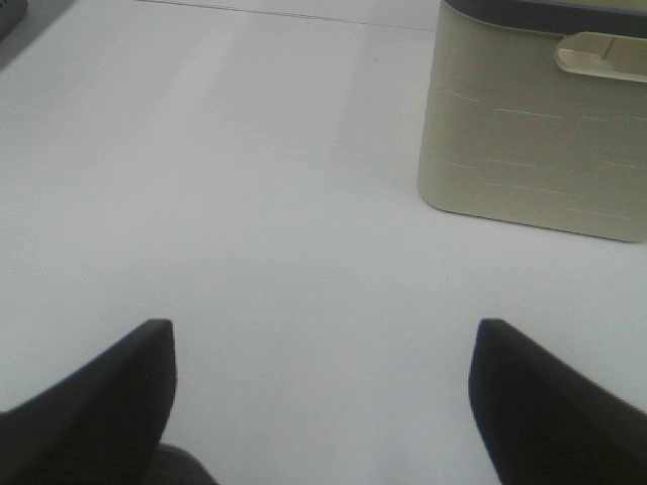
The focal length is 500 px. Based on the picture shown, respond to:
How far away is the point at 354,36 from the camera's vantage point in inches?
25.45

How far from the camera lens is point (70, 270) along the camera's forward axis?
42.0 centimetres

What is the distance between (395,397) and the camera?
0.357m

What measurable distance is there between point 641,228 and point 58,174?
1.717ft

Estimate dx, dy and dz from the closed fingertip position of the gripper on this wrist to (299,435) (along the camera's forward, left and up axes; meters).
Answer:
(0.221, 0.016, -0.110)

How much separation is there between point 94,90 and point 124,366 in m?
0.554

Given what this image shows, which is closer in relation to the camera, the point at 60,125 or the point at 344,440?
the point at 344,440

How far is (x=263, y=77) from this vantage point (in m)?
0.591

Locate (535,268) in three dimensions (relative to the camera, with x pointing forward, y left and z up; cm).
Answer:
(42.7, -17.7, -3.6)

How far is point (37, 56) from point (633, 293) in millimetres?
674

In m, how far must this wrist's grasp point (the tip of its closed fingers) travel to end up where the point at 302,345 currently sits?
0.268

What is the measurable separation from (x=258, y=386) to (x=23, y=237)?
9.80 inches

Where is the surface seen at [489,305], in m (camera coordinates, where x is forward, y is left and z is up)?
(0.404, -0.132, -0.064)

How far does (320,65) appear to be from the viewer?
0.606 meters

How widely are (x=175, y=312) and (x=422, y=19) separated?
502 millimetres

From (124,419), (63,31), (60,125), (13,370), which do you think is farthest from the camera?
(63,31)

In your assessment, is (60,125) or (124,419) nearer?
(124,419)

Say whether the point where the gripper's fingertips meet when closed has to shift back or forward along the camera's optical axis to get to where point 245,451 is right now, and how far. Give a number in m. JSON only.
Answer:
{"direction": "forward", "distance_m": 0.214}

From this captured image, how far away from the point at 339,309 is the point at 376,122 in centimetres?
23.1

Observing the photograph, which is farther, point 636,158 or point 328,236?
point 328,236

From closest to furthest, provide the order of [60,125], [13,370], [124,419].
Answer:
[124,419]
[13,370]
[60,125]

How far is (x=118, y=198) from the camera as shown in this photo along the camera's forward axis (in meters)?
0.471

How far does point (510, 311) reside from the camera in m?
0.401

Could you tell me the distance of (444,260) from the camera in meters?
0.431

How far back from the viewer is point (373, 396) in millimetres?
358

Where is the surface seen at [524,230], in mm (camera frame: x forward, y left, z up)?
(451, -178, -5)

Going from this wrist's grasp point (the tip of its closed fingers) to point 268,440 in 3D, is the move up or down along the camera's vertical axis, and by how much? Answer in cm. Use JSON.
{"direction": "down", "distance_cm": 11.2}
